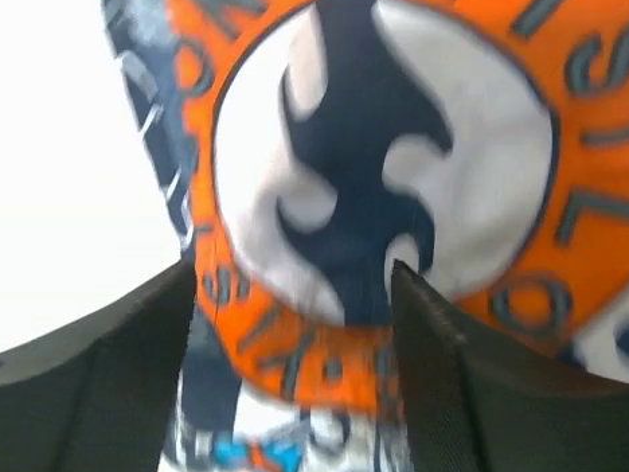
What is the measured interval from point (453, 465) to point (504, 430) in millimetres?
25

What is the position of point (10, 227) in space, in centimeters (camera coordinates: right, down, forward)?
(-13.0, -0.3, 22.3)

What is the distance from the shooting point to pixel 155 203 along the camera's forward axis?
188 millimetres

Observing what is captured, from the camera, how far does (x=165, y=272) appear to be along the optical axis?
132mm

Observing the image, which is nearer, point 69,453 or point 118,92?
point 69,453

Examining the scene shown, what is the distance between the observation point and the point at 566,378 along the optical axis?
72 mm

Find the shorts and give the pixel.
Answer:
(418,85)

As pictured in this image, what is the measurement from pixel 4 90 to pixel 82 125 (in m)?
0.035

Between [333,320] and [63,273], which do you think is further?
[63,273]

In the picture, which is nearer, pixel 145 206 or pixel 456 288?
pixel 456 288

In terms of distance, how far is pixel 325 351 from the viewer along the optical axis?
0.173m

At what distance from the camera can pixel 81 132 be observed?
184 millimetres

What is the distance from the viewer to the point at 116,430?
3.56 inches

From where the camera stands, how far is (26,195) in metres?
0.210

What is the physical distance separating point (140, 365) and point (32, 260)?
6.15 inches

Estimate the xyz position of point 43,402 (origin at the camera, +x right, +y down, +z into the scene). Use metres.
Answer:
(-0.034, 0.021, 0.066)

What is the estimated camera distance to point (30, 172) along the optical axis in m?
0.202

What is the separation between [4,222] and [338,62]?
0.548 ft
